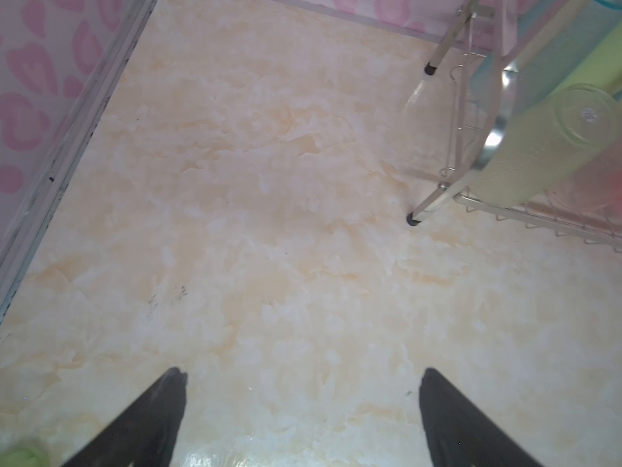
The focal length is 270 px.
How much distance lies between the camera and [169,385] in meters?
0.083

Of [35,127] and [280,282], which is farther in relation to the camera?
[35,127]

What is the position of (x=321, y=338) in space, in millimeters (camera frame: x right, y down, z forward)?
(11, 108, 293)

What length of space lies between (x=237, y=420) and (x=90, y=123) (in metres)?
0.390

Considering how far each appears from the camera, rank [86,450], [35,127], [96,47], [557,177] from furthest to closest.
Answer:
[96,47]
[35,127]
[557,177]
[86,450]

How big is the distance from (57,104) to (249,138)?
0.273m

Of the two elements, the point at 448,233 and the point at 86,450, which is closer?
the point at 86,450

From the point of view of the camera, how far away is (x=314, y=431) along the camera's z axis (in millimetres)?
270

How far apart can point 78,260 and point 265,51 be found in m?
0.350

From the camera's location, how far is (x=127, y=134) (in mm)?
326

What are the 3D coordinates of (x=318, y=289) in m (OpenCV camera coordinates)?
(0.008, 0.060, 0.306)

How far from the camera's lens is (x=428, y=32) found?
44.2cm

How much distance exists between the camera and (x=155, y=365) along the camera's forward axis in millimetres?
267

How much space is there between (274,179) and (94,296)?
0.232 meters

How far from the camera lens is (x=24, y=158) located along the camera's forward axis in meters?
0.323

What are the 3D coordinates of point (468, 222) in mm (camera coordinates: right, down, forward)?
(201, -13, 349)

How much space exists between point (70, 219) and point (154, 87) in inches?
7.44

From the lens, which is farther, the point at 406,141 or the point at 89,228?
the point at 406,141

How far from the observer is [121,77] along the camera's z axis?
34.6cm

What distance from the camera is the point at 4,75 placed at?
28.4 centimetres

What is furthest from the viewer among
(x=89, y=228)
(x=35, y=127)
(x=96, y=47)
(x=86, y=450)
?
(x=96, y=47)

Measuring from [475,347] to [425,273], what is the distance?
0.300 feet

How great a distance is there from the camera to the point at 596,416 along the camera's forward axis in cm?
30.6
